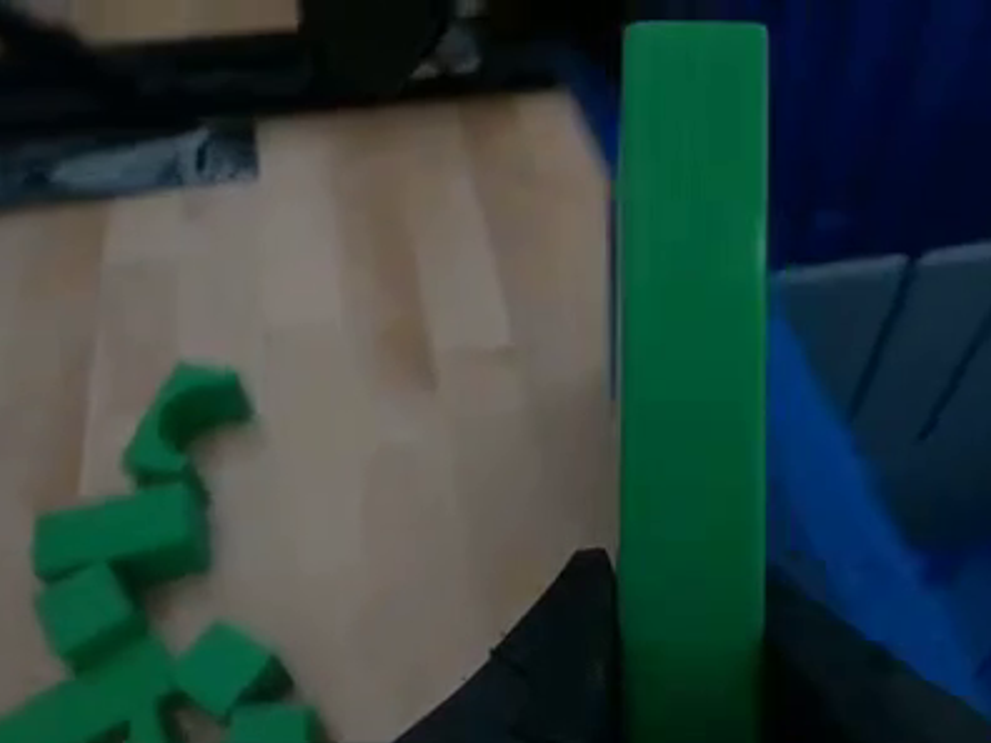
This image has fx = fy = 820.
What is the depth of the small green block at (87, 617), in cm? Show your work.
Physical size ≈ 3.5 cm
Opposite edges: (63, 579), (109, 651)
Size in the image = √((109 − 63)² + (651 − 579)²) = 85 px
Depth = focal length × physical size ÷ size in the image = 820 × 3.5 ÷ 85 = 33.8 cm
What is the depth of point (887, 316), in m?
0.226
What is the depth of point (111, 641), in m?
0.314
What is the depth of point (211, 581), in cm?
35.5
